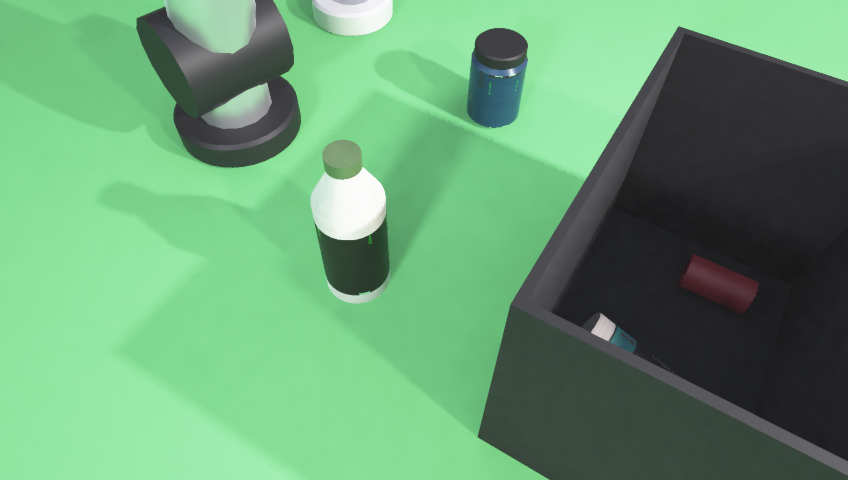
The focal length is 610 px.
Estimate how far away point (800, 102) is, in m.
0.474
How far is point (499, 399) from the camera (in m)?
0.435
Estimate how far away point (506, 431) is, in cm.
47.0
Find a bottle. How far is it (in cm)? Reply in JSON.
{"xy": [351, 225], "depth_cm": 49.2}
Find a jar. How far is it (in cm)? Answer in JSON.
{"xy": [497, 77], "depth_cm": 66.6}
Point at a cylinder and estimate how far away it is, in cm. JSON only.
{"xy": [718, 284], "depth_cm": 56.8}
